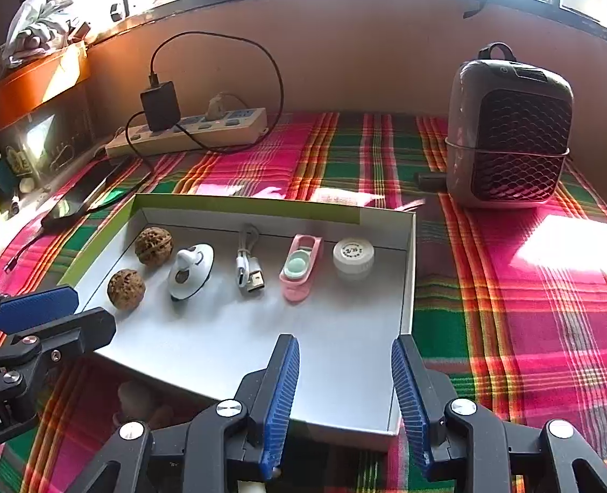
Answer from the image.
What's the camera's distance to the spot at (170,336), in cm? Tell me briefly. -> That's 20.0 cm.
What's the depth of the spot at (176,284) in this frame, in cm? Tell me briefly. -> Close to 21.2 cm.
What depth does the camera see the spot at (202,108) at, in cm? Tell me briefly. -> Roughly 51.5 cm.
Range to the spot at (573,147), in cm? Tell me briefly. -> Close to 39.7 cm.
Quick one: the spot at (198,288) nearer the lens than the spot at (213,189)? (Y/N) -> Y
What's the distance from my viewpoint to the spot at (566,128), in cm? Tell me briefly. -> About 19.9 cm.
Report the point-to-point distance between the spot at (202,108) and the spot at (566,128). [cm] Tell me briefly. -> I'd say 52.1 cm.
Distance from the spot at (176,284) to the spot at (170,336), in cm? Tell me briefly. -> They're about 3.5 cm apart.
